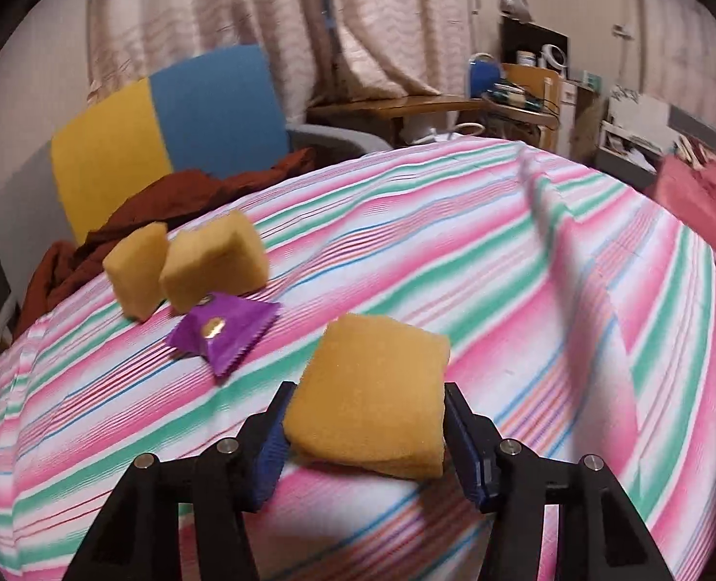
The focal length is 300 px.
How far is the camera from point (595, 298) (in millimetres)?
126

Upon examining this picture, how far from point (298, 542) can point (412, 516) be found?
0.046m

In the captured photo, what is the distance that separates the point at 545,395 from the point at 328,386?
0.336 ft

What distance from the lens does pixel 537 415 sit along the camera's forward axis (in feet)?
0.362

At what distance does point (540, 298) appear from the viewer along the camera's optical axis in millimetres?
166

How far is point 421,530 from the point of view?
0.274ft

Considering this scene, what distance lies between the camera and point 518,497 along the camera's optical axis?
0.164 ft

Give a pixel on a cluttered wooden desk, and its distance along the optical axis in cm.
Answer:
(467,105), 88.5 cm

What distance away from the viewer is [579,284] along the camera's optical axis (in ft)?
0.467

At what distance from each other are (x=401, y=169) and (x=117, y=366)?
1.205 feet

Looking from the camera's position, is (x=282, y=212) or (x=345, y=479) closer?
(x=345, y=479)

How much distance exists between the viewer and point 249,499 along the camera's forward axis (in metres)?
0.059

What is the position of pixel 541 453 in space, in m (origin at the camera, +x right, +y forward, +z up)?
(0.079, 0.096, -0.069)

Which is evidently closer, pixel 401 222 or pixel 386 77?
pixel 401 222

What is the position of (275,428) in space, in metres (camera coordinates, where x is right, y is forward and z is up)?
(-0.028, 0.089, -0.045)

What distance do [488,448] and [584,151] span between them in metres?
2.602

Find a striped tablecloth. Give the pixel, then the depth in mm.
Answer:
(467, 270), 198 mm

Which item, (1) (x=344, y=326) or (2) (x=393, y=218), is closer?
(1) (x=344, y=326)

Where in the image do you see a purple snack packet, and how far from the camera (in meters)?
[224, 332], 0.151 meters

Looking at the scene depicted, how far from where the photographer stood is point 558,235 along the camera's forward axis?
0.186 m
